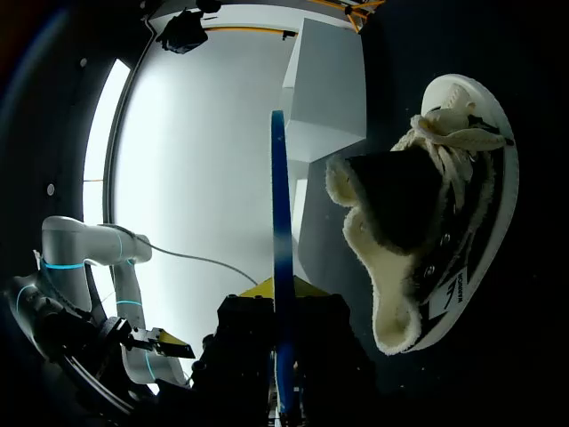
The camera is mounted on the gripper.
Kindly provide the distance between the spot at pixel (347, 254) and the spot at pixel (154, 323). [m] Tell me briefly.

From the spot at pixel (347, 254) to the spot at pixel (154, 323) it is 2.39 meters.

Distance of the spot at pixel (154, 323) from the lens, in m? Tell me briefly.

The distance between the lens and the spot at pixel (154, 323) is 1.51 meters.

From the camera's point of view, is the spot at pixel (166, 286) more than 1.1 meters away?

yes

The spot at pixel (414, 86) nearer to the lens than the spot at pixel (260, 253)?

yes

